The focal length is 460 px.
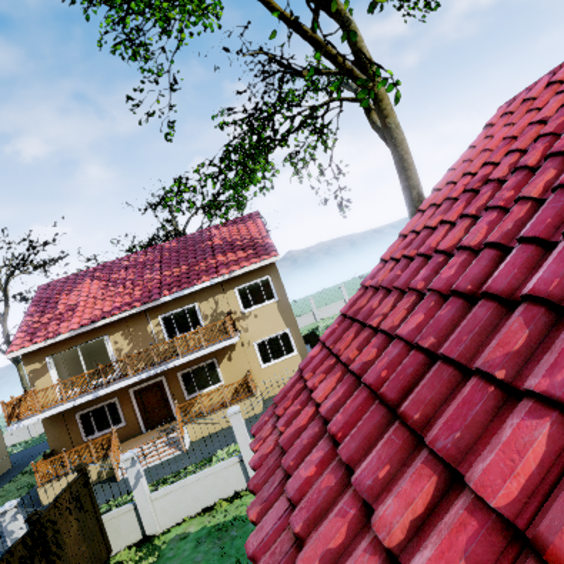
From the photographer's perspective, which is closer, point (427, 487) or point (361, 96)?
point (427, 487)

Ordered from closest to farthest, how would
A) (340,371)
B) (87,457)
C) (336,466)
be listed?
(336,466) < (340,371) < (87,457)

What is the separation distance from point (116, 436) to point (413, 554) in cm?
2259

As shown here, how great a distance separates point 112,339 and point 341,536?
2341 cm

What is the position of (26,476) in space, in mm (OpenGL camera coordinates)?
(-14249, -10616, -29498)

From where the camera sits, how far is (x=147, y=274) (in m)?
26.2

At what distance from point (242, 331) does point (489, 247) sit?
21.8 m

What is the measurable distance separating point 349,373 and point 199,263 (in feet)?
71.7

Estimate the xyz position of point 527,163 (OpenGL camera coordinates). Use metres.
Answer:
(2.28, 1.10, -3.92)

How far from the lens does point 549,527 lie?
5.12ft

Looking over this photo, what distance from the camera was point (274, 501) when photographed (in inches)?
171

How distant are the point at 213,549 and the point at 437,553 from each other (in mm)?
11807

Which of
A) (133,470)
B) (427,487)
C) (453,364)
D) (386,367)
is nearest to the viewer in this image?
(427,487)

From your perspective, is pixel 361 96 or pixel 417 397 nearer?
pixel 417 397

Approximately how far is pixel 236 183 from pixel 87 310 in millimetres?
10153

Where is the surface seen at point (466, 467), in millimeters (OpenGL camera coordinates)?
(894, -874, -2264)

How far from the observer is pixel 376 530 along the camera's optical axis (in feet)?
8.00

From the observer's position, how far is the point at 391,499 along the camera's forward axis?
8.19 ft

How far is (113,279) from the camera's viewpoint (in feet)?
88.5

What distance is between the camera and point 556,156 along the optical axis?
3.48 m

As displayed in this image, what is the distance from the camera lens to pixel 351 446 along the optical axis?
3400 millimetres

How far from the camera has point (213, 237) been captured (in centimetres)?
2786

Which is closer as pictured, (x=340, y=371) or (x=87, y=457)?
(x=340, y=371)
